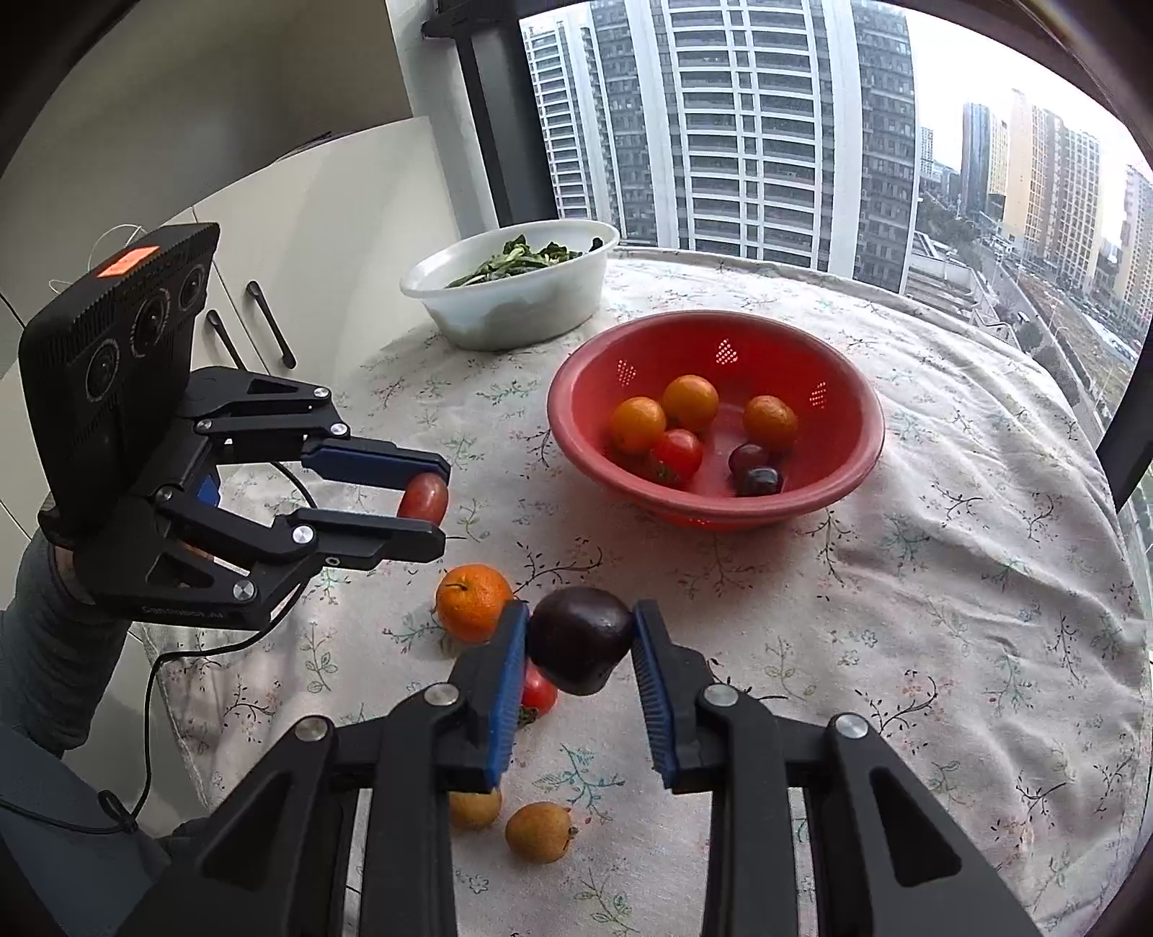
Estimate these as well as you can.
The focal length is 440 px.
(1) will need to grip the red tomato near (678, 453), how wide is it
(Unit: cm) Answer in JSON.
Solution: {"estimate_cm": 2.9}
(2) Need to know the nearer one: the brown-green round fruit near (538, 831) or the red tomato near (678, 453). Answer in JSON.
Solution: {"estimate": "brown-green round fruit"}
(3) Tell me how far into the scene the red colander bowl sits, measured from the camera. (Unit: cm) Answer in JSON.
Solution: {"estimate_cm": 29.9}
